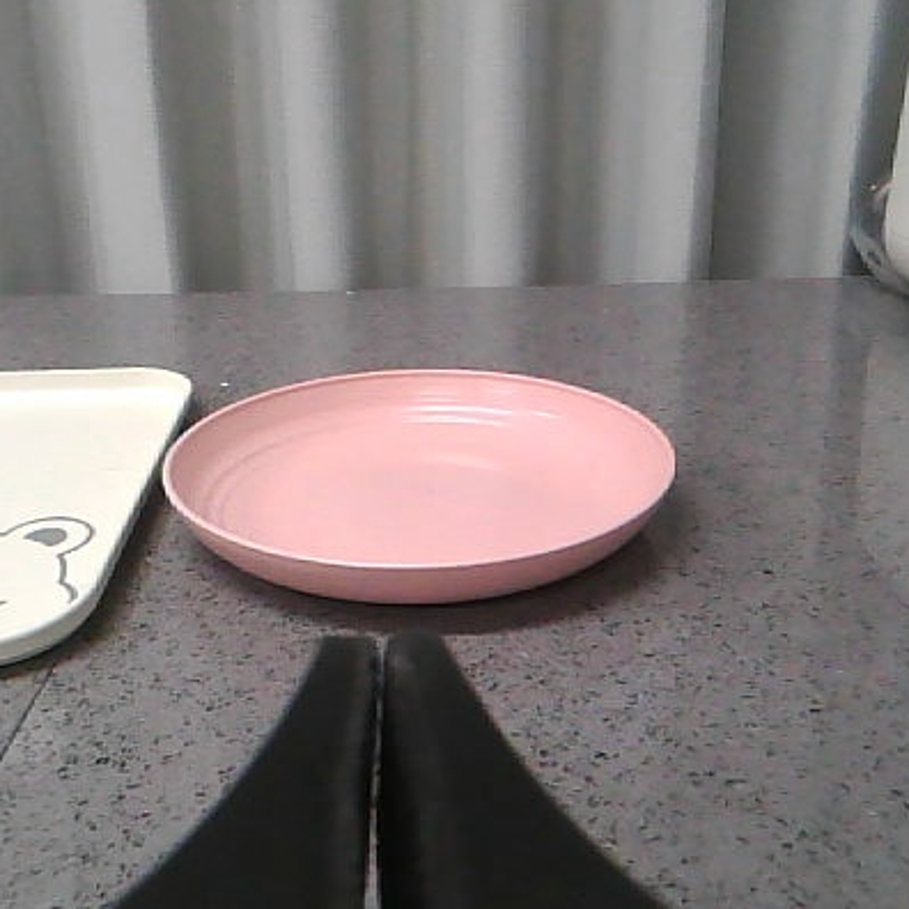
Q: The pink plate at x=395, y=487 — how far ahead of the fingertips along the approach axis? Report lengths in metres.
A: Approx. 0.317 metres.
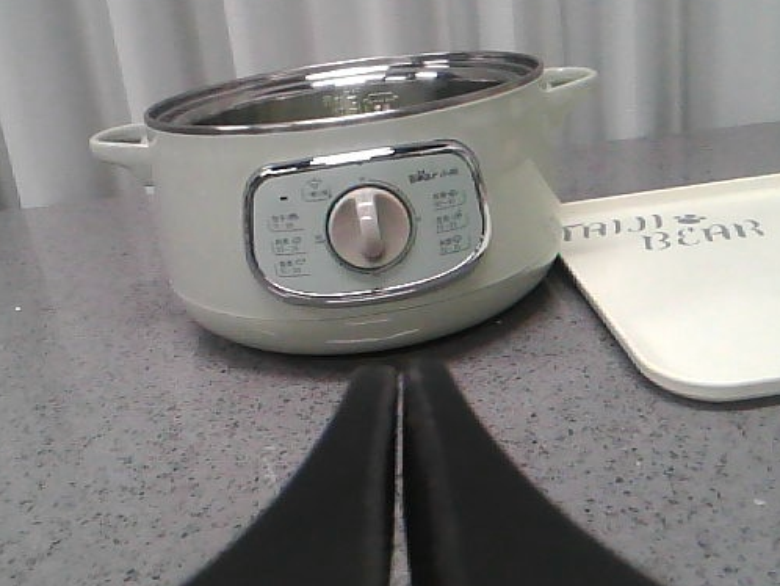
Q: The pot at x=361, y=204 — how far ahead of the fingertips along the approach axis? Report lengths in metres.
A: Approx. 0.229 metres.
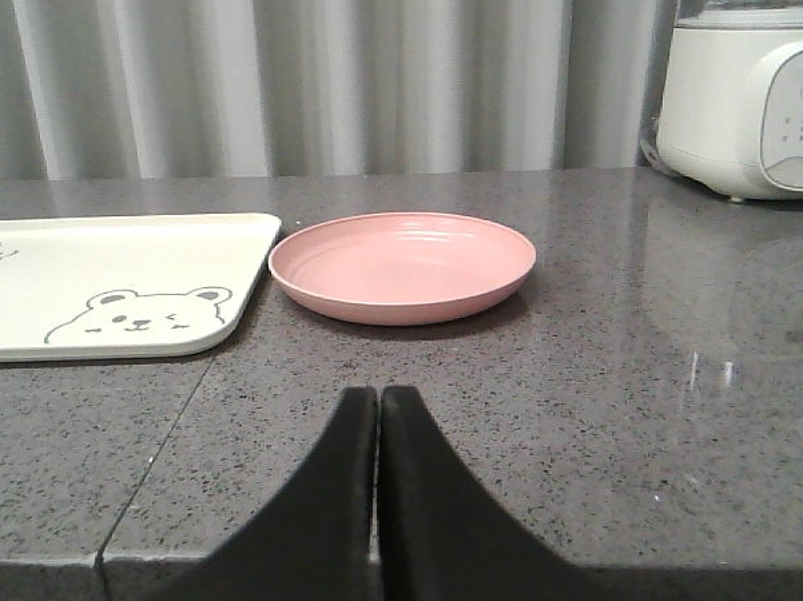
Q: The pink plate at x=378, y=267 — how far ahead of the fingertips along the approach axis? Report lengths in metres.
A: Approx. 0.378 metres.
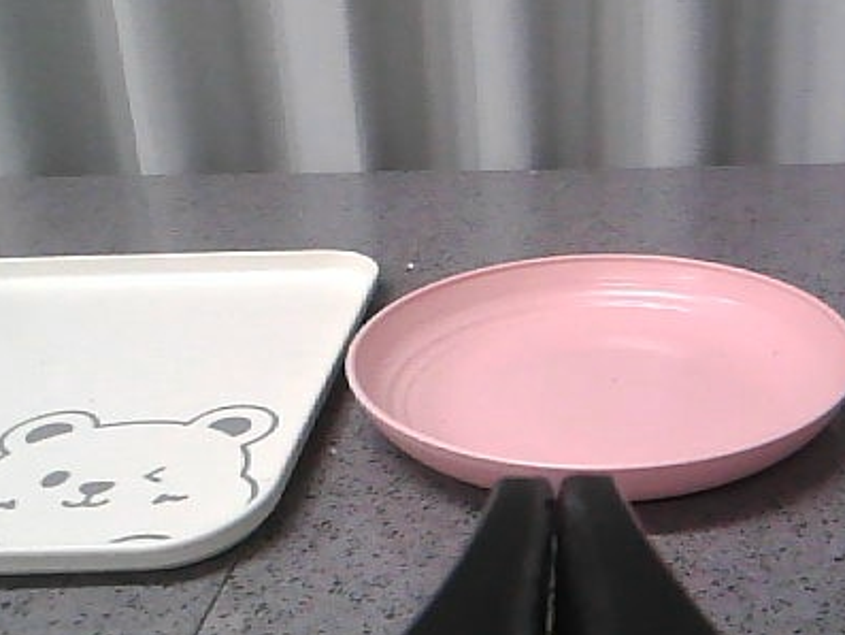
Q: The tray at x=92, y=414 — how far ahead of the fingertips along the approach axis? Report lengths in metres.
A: Approx. 0.268 metres.
